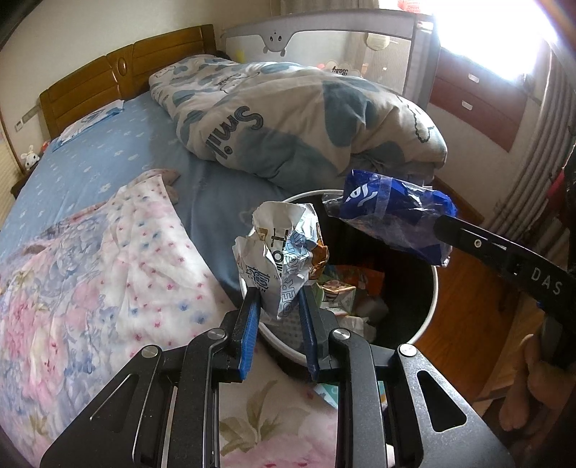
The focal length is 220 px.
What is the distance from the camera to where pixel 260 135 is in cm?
35.7

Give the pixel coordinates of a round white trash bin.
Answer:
(427, 316)

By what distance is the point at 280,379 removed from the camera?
152 mm

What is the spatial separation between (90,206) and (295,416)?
0.60 metres

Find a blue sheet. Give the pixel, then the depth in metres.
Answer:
[108,158], 0.619 metres

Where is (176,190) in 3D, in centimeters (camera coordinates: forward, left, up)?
(42.4, 20.9, 9.5)

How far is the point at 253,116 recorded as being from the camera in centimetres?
35.0

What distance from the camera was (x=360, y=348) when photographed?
68 mm

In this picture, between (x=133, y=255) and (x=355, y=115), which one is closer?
(x=133, y=255)

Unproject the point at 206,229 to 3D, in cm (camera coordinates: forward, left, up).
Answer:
(34.9, 11.5, 1.2)

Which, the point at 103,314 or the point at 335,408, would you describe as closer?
the point at 335,408

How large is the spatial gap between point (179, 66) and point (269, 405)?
206.2 centimetres

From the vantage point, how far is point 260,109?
1.143 ft

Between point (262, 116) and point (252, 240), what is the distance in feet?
1.04

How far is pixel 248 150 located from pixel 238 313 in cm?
33.2

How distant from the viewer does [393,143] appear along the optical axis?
0.36 m

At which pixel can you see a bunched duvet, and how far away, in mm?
(306, 118), 340 mm

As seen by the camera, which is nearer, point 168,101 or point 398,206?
point 398,206

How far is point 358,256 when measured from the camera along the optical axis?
303 mm

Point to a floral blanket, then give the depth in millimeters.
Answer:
[90, 288], 200 millimeters

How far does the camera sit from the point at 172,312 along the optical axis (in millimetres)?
187
